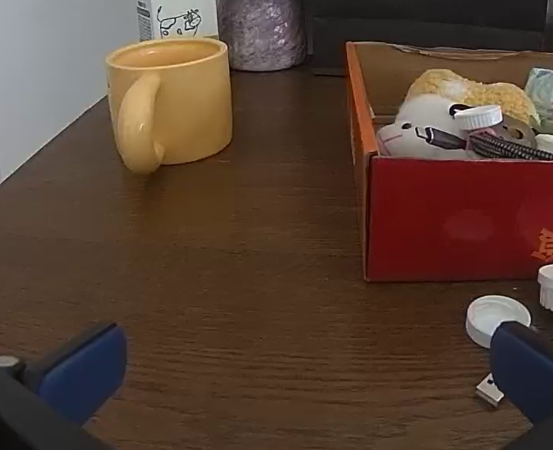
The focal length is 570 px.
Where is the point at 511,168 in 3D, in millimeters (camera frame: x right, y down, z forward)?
(107, -25, 245)

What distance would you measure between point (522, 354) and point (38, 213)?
0.332 meters

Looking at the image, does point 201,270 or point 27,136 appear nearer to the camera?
point 201,270

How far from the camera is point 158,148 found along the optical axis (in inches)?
15.96

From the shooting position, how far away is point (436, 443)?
201 millimetres

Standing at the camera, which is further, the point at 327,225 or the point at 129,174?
the point at 129,174

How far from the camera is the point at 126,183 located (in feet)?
1.305

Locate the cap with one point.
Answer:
(497, 320)

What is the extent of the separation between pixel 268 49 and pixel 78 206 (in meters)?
0.333

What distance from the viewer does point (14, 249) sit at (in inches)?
12.96

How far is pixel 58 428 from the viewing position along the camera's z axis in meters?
0.075

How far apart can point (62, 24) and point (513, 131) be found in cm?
65.9

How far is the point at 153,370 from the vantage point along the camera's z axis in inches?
9.54

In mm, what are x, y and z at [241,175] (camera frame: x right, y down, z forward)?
(-25, -35, 404)

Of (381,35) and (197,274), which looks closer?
(197,274)

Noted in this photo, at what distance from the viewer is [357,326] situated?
0.861ft

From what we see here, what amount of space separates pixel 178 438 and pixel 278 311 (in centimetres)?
8.6

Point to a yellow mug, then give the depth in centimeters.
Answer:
(169, 111), 39.6 centimeters

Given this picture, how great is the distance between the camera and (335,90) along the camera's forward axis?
22.09 inches
